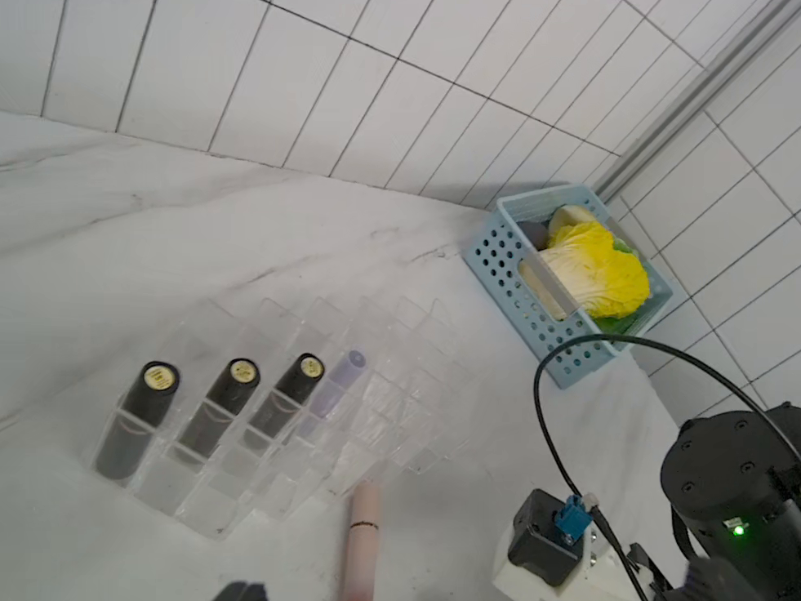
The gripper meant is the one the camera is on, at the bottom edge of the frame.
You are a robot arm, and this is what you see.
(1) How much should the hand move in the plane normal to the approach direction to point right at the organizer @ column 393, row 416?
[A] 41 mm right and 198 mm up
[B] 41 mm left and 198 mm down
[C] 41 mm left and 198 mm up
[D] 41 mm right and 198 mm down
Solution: [B] 41 mm left and 198 mm down
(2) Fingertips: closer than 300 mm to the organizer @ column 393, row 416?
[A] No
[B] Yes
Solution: [A] No
